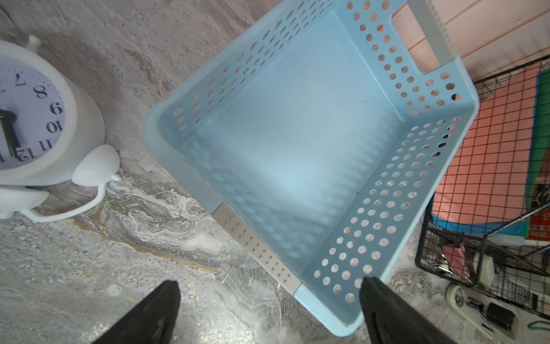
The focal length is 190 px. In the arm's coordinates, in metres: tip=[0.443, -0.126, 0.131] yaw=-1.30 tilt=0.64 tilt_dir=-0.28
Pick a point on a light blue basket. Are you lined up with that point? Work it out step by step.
Light blue basket: at (308, 135)
Where the gripper would land if lowered straight down: (251, 261)
Offset right in the image ≈ 0.094 m
Offset up in the image ≈ 0.106 m
Image right, in the arm's axes = (cos(yaw), sin(yaw)) = (cos(-1.30), sin(-1.30)) = (0.267, -0.964)
Image up, in the arm's axes = (-sin(yaw), cos(yaw)) = (0.964, 0.267)
Move = offset right × image right + offset up × image up = 0.094 × (0.267, -0.964) + 0.106 × (0.964, 0.267) = (0.127, -0.062) m
Target = tip + move = (0.443, -0.126) + (0.127, -0.062) = (0.570, -0.188) m
Distance to move = √(0.127² + (-0.062)²) = 0.141 m
Lined up (within 0.02 m)? 0.141 ≥ 0.02, so no
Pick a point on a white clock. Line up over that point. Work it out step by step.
White clock: at (54, 149)
Where the gripper would land if lowered straight down: (251, 261)
Offset right in the image ≈ -0.125 m
Offset up in the image ≈ 0.070 m
Image right, in the arm's axes = (cos(yaw), sin(yaw)) = (cos(-1.30), sin(-1.30)) = (0.267, -0.964)
Image up, in the arm's axes = (-sin(yaw), cos(yaw)) = (0.964, 0.267)
Move = offset right × image right + offset up × image up = -0.125 × (0.267, -0.964) + 0.070 × (0.964, 0.267) = (0.034, 0.139) m
Target = tip + move = (0.443, -0.126) + (0.034, 0.139) = (0.477, 0.013) m
Distance to move = √(0.034² + 0.139²) = 0.143 m
Already lined up (within 0.02 m)? 0.143 ≥ 0.02, so no
